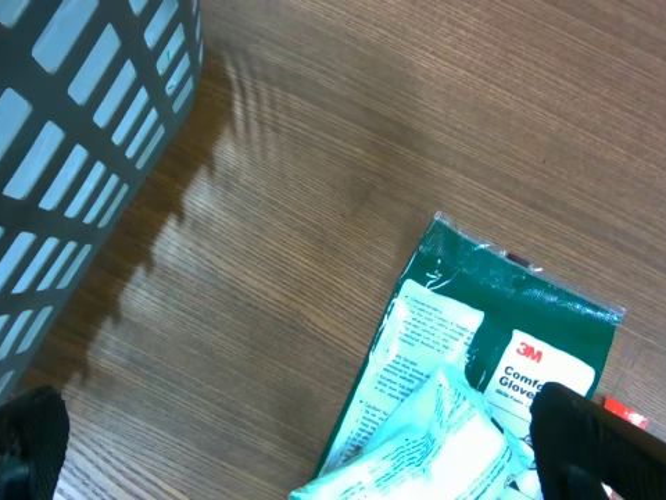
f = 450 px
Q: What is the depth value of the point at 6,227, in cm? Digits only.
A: 14.0
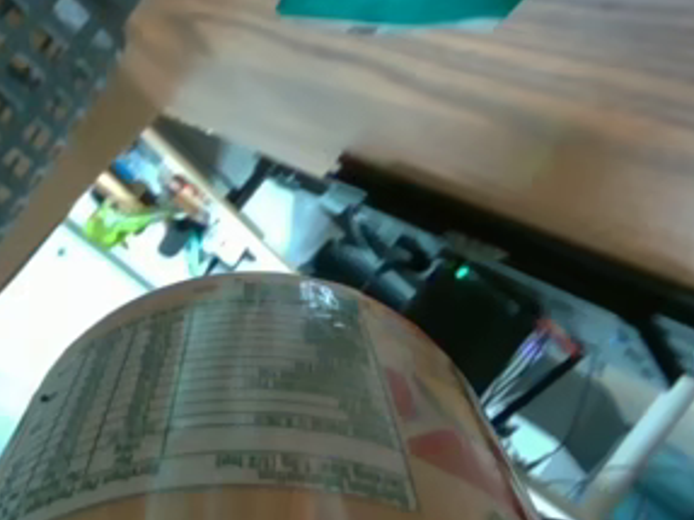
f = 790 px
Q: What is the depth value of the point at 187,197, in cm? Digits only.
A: 216.9
